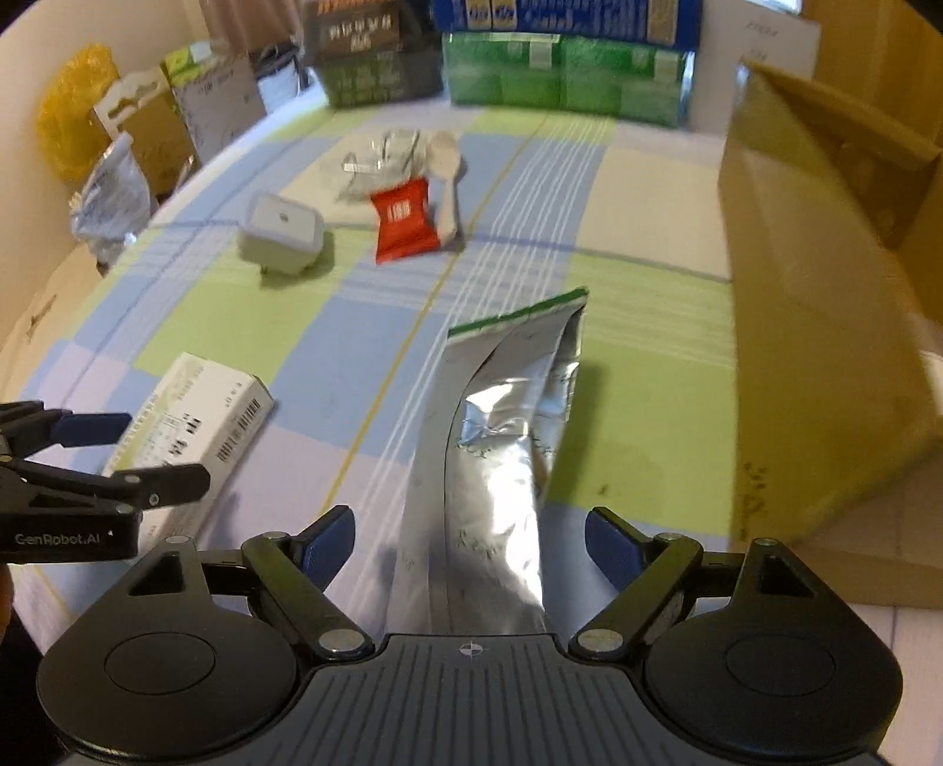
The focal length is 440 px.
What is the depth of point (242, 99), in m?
0.96
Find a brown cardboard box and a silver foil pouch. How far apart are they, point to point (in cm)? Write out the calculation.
Brown cardboard box: pixel (817, 221), depth ~ 11.2 cm
Silver foil pouch: pixel (466, 575), depth ~ 11.5 cm
Gap in the image plane ~ 17.0 cm
Depth gap = 11.5 - 11.2 = 0.3 cm
Total distance = sqrt(gap in the image plane**2 + depth gap**2) = sqrt(17.0**2 + 0.3**2) = 17.0 cm
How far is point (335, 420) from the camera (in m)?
0.22
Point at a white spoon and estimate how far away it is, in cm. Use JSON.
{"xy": [443, 158], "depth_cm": 33.3}
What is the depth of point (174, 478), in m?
0.16
